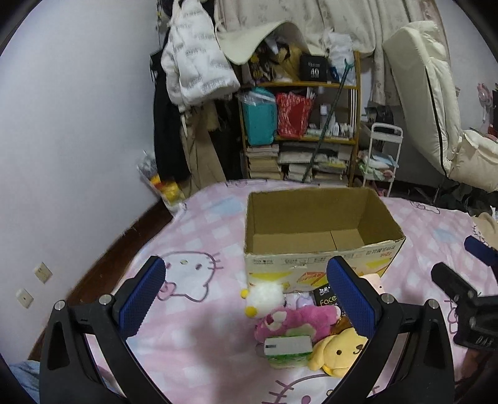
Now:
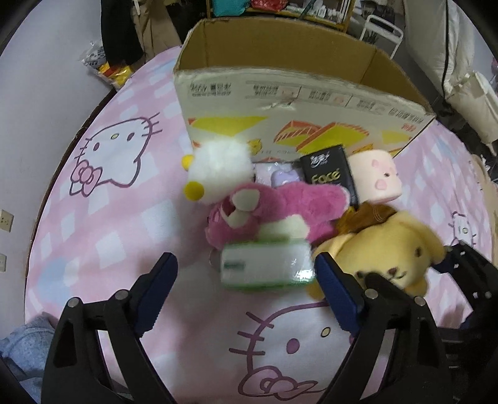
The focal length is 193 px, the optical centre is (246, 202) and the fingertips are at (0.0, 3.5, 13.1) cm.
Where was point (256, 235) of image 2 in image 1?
[284, 334]
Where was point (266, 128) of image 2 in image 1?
[292, 276]
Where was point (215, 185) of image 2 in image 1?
[263, 308]
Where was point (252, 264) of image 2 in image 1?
[280, 345]
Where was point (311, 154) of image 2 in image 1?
[319, 287]
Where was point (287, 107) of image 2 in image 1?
[302, 267]
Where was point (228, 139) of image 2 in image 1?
[270, 282]
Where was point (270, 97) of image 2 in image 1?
[293, 263]
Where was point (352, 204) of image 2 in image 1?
[341, 315]
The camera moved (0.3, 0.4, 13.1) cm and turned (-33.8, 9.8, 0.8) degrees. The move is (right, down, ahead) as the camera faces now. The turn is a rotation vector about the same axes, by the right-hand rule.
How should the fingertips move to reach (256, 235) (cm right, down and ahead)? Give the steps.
In image 1: (284, 334)
Lens distortion: too large to triangulate
Depth: about 14.6 cm
Right of the camera = (x - centre x) * depth / focal length = (256 - 246) * 14.6 / 193 = 0.8 cm
Down from the camera = (y - centre y) * depth / focal length = (235 - 202) * 14.6 / 193 = 2.5 cm
From the fingertips = (right, down, depth) - fingertips = (0.8, 2.5, 14.6) - (0.0, 3.5, 13.1) = (0.8, -1.0, 1.5) cm
If I closed now, would that point be between the fingertips? no
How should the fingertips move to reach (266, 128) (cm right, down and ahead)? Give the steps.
In image 1: (292, 276)
Lens distortion: too large to triangulate
Depth: about 15.0 cm
Right of the camera: about 1.7 cm
Down from the camera: about -6.1 cm
From the fingertips = (right, down, depth) - fingertips = (1.7, -6.1, 15.0) - (0.0, 3.5, 13.1) = (1.7, -9.6, 1.9) cm
If I closed now, would that point be between the fingertips? no
